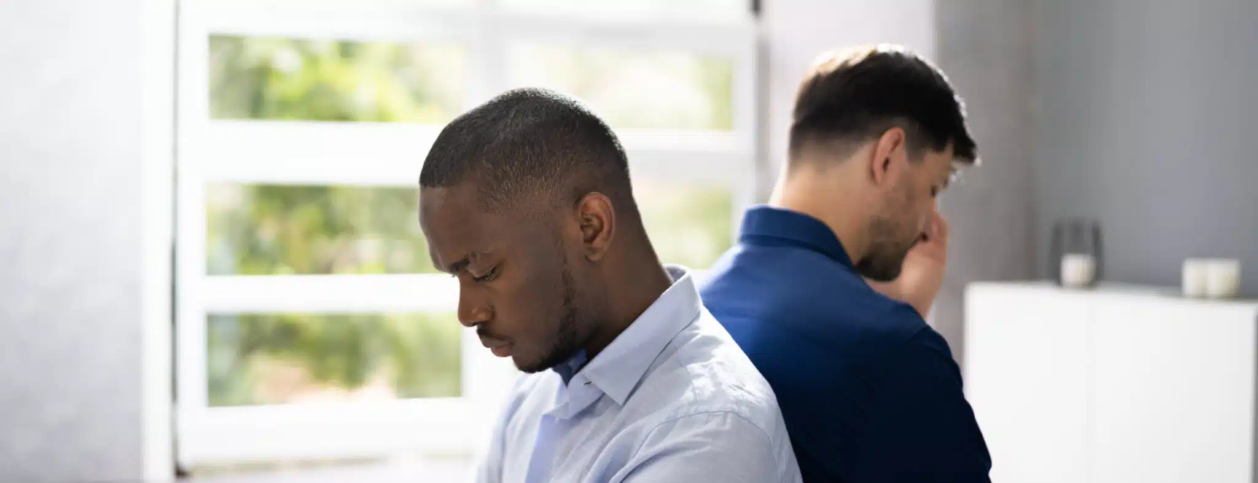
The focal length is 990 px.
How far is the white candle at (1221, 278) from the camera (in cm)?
224.2
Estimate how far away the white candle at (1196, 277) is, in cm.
228.7
